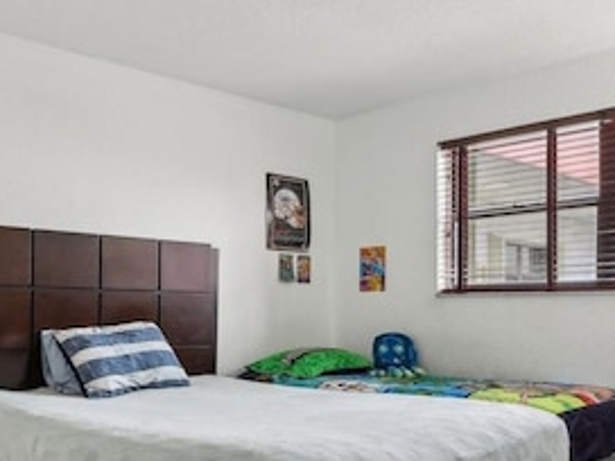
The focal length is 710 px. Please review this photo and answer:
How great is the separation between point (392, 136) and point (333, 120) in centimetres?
50

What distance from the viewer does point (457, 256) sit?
459 cm

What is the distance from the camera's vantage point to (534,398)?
3.33 metres

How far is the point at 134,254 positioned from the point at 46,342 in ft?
2.54

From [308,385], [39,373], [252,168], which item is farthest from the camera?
[252,168]

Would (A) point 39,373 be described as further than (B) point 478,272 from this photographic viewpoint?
No

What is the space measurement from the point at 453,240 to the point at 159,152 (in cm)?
188

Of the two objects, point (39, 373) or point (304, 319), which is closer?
point (39, 373)

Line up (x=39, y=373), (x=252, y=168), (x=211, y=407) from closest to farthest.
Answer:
(x=211, y=407)
(x=39, y=373)
(x=252, y=168)

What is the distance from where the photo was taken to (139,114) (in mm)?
3947

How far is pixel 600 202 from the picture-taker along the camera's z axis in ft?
13.5

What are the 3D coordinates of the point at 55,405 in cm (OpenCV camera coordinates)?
(-99, 69, 262)

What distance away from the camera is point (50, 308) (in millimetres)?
3304

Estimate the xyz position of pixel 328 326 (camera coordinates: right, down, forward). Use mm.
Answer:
(130, 681, 5040)

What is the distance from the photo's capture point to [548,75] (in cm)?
432

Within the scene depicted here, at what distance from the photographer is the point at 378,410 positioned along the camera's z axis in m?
2.66

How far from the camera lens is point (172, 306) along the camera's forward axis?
3.91 m

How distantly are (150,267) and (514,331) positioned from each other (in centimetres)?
207

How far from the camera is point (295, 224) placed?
4.83 metres

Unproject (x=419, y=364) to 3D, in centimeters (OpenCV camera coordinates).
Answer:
(67, 85, 456)

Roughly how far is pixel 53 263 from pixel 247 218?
1481mm

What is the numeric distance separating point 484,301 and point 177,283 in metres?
1.79
